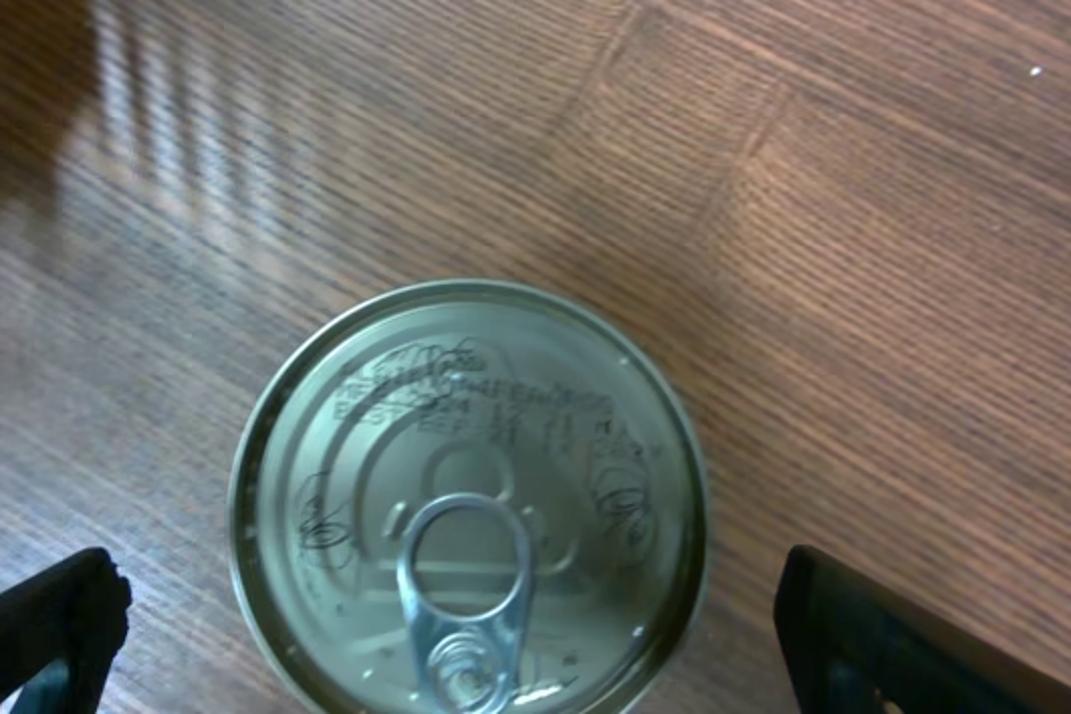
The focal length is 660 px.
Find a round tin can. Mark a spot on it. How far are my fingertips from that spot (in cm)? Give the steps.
Where the fingertips would meet: pixel (444, 583), depth ≈ 9.5 cm
Round tin can: pixel (470, 523), depth ≈ 10.5 cm
Ahead = object depth − fingertip depth = 10.5 − 9.5 = 1.0 cm
Right of the fingertips ≈ 0.4 cm
Down from the fingertips ≈ -0.6 cm
Straight-line distance = √(ahead² + right² + down²) = √(1.0² + 0.4² + (-0.6)²) = 1.2 cm
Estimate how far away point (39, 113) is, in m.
0.15
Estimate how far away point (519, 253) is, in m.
0.14
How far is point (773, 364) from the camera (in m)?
0.14
